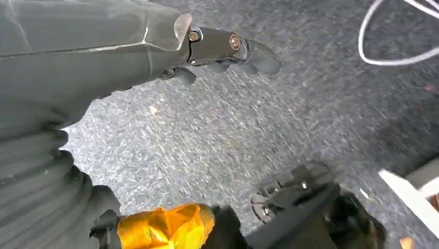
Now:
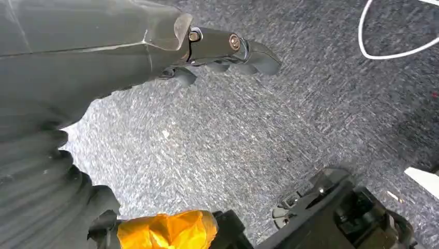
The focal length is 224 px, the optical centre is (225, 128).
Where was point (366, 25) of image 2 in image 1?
[369, 28]
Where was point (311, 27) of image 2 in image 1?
[315, 20]
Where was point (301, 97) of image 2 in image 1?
[294, 91]
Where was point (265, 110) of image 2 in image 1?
[257, 98]
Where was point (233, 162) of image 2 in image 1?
[219, 146]
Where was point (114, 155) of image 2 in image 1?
[96, 125]
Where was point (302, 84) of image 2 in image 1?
[297, 78]
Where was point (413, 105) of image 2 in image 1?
[398, 113]
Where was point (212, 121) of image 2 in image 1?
[202, 103]
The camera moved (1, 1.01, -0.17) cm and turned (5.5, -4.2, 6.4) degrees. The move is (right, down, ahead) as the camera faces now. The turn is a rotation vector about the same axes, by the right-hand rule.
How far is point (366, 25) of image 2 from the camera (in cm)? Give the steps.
Same point in image 1: (369, 28)
Lens distortion: small
With the camera's turn undone = (369, 28) rotated by (-5.5, 4.2, -6.4) degrees = (375, 32)
Disparity in x = 375 - 366 = 9 px, too small to triangulate
Depth ≈ 29.8 cm
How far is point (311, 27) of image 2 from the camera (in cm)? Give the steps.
Same point in image 1: (315, 20)
Lens distortion: small
With the camera's turn undone = (315, 20) rotated by (-5.5, 4.2, -6.4) degrees = (319, 33)
Disparity in x = 319 - 311 = 8 px, too small to triangulate
Depth ≈ 33.3 cm
